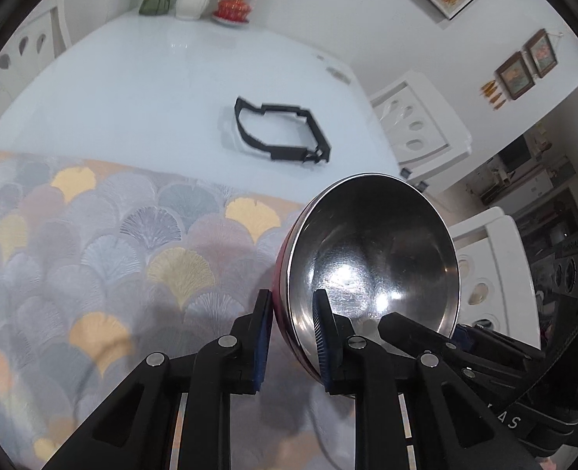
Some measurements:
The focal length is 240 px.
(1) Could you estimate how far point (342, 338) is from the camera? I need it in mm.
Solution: 80 mm
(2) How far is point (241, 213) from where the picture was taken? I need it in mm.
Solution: 226 mm
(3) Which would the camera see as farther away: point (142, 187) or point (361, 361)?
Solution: Point (142, 187)
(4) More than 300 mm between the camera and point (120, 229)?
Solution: No
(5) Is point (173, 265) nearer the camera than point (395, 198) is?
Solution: No
